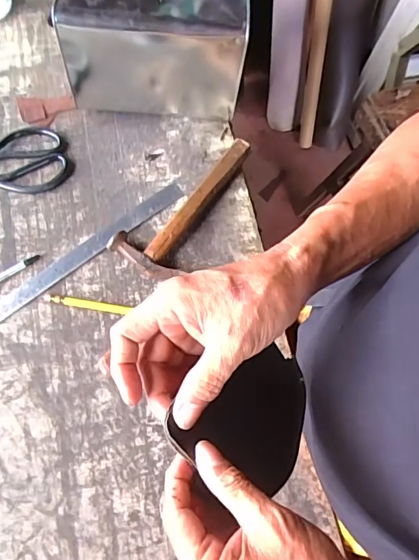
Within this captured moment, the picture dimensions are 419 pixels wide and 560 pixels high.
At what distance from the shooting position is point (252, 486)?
0.249 metres

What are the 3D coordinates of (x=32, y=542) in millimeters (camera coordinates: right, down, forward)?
(-192, 285, 462)

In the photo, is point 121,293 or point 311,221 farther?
point 121,293

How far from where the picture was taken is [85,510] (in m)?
0.476

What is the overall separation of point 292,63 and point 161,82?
1064 mm

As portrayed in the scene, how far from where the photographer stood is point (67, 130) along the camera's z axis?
26.00 inches

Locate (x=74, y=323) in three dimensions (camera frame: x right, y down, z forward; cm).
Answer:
(-17.1, 5.5, 55.3)

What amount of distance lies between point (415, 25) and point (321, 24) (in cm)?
34.8

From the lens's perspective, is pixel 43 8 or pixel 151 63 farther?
pixel 43 8

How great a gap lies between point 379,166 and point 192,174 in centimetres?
34.9

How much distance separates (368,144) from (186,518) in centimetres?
102.1

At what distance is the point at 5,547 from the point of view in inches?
18.04

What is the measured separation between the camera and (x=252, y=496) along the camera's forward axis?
24.3 cm

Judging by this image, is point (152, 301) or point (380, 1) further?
point (380, 1)

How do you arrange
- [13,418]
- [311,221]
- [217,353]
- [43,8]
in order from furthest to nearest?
[43,8]
[13,418]
[311,221]
[217,353]

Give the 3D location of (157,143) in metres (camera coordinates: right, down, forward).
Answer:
(-0.077, -0.198, 0.657)

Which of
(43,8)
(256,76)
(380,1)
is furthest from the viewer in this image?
(256,76)

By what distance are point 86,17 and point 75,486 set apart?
539 mm

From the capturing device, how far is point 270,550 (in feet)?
0.734

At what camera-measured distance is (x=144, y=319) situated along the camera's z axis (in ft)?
0.889

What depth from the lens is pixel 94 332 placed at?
0.550 metres

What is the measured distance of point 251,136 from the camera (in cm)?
175.5

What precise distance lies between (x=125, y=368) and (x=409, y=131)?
0.279m
